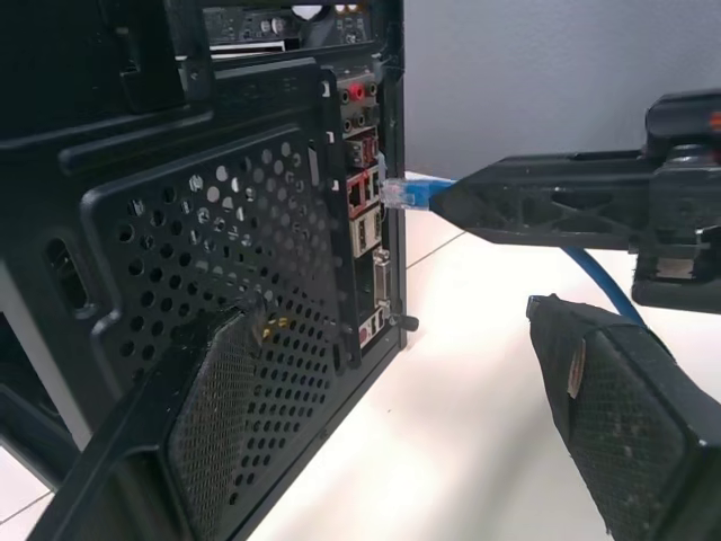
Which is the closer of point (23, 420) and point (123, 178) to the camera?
point (123, 178)

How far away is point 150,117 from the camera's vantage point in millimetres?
117

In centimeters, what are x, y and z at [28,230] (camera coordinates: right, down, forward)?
(-7.5, -0.9, 9.9)

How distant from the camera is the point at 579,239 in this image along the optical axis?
127mm

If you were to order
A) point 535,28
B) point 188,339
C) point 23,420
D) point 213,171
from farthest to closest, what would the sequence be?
point 535,28
point 23,420
point 213,171
point 188,339

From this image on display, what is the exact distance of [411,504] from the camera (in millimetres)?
209

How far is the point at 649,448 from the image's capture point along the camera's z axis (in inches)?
2.41

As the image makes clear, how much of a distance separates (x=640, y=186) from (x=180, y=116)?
12.4cm

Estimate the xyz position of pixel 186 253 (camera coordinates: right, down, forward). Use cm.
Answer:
(-5.3, -0.6, 13.5)

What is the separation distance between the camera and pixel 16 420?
0.254 metres

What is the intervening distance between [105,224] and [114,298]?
0.066ft

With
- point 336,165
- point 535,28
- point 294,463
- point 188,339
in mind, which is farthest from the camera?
point 535,28

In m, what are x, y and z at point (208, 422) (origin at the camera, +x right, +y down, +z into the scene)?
(-0.024, 0.024, 0.071)

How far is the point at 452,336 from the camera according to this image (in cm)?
31.8

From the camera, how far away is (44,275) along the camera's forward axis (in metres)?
0.104

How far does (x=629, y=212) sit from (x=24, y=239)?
148mm

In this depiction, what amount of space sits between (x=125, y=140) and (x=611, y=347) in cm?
11.8

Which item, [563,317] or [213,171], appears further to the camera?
[213,171]

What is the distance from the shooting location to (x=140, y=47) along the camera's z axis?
110 mm

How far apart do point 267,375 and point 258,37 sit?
0.170 meters

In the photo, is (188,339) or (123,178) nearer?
(188,339)

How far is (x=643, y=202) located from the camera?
112 mm

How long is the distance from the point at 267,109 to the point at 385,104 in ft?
0.277
